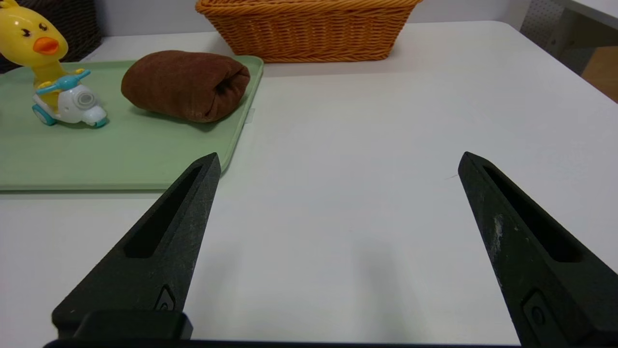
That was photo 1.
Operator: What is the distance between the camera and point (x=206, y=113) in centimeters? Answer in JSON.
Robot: {"result_cm": 31.3}
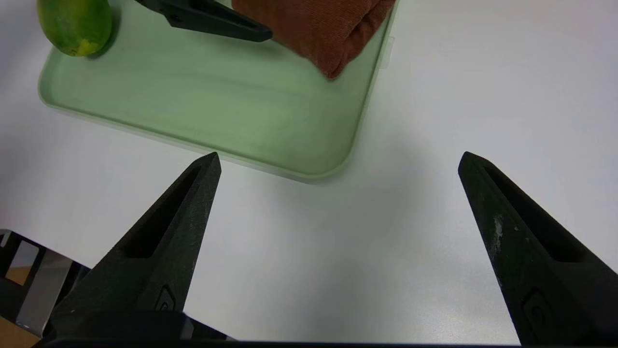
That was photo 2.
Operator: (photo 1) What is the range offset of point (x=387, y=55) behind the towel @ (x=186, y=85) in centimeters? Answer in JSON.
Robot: {"result_cm": 13.8}
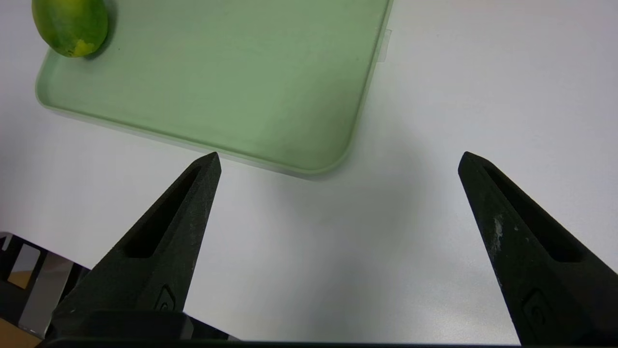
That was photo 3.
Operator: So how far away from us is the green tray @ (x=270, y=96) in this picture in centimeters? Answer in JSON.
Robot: {"result_cm": 28.4}
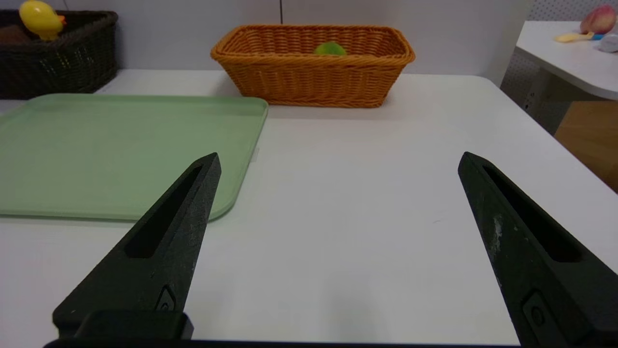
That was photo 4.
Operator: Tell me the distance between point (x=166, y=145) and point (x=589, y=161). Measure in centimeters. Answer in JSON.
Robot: {"result_cm": 199.8}
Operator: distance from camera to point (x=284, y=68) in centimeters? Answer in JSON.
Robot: {"result_cm": 43.6}
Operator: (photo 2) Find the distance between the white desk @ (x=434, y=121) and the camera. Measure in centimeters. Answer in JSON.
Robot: {"result_cm": 24.9}
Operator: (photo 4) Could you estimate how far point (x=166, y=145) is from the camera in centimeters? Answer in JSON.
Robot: {"result_cm": 40.2}
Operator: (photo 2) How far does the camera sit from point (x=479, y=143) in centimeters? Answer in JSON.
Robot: {"result_cm": 23.7}
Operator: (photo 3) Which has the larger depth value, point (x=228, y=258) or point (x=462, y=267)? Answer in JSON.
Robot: {"result": "point (x=228, y=258)"}
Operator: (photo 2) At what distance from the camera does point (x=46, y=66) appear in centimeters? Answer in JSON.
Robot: {"result_cm": 36.7}
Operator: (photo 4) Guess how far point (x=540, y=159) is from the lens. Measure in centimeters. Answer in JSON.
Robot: {"result_cm": 38.5}
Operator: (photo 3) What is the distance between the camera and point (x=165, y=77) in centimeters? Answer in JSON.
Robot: {"result_cm": 32.3}
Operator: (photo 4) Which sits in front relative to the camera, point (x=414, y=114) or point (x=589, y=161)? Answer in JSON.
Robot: {"result": "point (x=414, y=114)"}
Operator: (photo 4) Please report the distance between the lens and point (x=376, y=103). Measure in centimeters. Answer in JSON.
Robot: {"result_cm": 48.6}
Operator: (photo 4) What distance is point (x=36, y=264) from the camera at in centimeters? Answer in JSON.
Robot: {"result_cm": 26.0}
